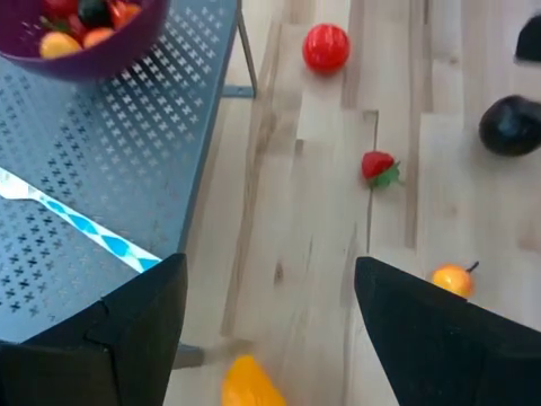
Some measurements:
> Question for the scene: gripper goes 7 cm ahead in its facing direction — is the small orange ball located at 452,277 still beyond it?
Yes
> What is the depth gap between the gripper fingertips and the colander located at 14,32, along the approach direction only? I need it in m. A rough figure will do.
0.22
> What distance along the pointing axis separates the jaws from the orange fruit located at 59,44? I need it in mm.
198
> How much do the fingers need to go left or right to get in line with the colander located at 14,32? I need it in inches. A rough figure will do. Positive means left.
7
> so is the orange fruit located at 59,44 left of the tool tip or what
Yes
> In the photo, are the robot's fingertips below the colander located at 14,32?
Yes
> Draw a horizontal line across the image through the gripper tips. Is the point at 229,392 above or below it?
Below
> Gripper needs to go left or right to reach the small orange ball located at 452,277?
right
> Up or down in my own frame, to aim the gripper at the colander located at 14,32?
up
